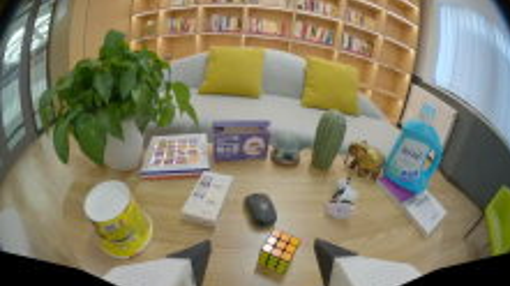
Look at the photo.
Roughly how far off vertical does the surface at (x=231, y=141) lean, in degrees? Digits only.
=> 4
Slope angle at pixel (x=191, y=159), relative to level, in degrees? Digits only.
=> 3
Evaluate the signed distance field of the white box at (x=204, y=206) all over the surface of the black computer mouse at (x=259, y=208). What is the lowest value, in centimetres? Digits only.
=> 4
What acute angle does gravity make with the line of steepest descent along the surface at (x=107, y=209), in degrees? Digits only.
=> 89
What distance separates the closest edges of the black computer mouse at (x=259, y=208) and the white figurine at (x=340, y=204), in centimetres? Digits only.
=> 12
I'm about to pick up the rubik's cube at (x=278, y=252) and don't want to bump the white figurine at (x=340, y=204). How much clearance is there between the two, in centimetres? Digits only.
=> 14
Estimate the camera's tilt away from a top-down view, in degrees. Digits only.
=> 59
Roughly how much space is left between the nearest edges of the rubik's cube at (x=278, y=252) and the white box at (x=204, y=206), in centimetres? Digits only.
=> 11
